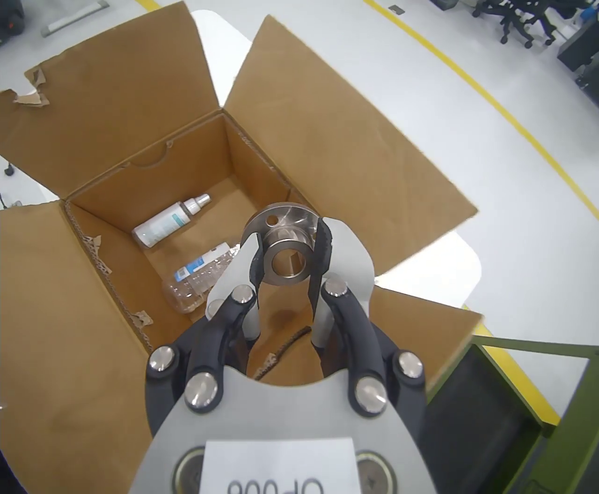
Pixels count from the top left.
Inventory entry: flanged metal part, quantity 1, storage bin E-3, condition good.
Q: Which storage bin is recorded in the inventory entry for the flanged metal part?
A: The recorded storage bin is E-3.
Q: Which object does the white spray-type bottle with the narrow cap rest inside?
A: The white bottle rests inside the open cardboard box.
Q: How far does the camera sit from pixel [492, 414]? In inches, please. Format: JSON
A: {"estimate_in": 21.9}
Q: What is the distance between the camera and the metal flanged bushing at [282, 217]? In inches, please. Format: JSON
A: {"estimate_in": 5.0}
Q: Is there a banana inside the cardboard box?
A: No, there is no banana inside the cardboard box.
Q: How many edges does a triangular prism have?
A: Nine edges
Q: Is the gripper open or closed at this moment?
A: Closed around a metal part
